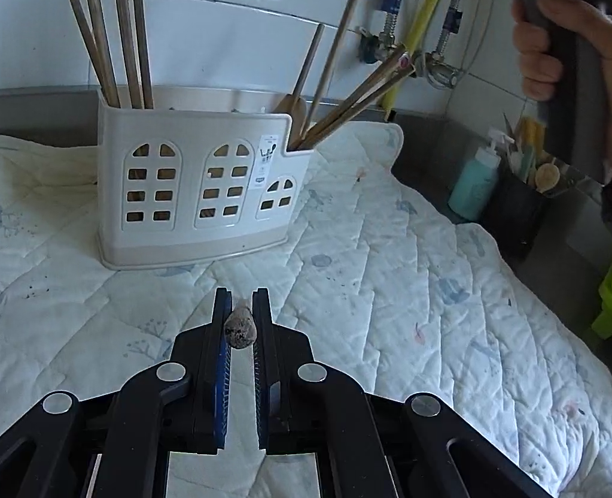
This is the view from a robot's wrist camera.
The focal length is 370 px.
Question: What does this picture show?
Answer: A black two-jawed gripper is in front of a white utensil holder on a quilted cloth, near a tiled wall.

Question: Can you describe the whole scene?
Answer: A white plastic holder with wooden sticks in it stands on a pale quilted cloth, with a black gripper in the foreground. Behind it is a white tiled wall with some pipes, and to the right are a teal pump bottle and a dark container of utensils. A person's hand holding a dark object is at the upper right.

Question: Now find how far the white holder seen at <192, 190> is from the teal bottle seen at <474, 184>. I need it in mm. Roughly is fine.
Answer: 491 millimeters

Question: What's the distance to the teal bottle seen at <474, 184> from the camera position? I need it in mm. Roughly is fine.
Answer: 582 millimeters

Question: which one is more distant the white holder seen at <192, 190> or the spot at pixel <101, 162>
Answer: the white holder seen at <192, 190>

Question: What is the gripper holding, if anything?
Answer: A stick-like object, seen end-on

